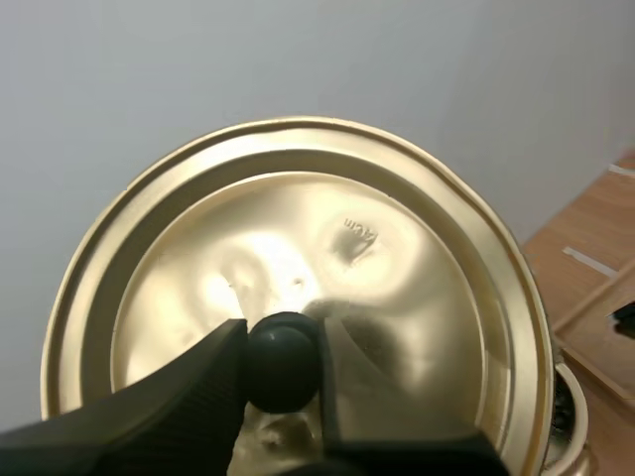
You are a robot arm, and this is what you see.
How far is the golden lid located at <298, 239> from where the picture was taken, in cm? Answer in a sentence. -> Seen from the camera, the golden lid located at <298, 239> lies at a depth of 14.4 cm.
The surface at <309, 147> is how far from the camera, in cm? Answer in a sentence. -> The surface at <309, 147> lies at roughly 13.9 cm from the camera.
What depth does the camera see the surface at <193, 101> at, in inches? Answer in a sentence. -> Relative to the camera, the surface at <193, 101> sits at a depth of 14.1 in.
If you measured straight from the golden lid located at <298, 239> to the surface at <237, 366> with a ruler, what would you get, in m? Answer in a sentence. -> A string stretched from the golden lid located at <298, 239> to the surface at <237, 366> would measure 0.052 m.
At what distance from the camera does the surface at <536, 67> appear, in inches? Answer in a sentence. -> Seen from the camera, the surface at <536, 67> lies at a depth of 19.2 in.
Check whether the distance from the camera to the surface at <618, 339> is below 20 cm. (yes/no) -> no
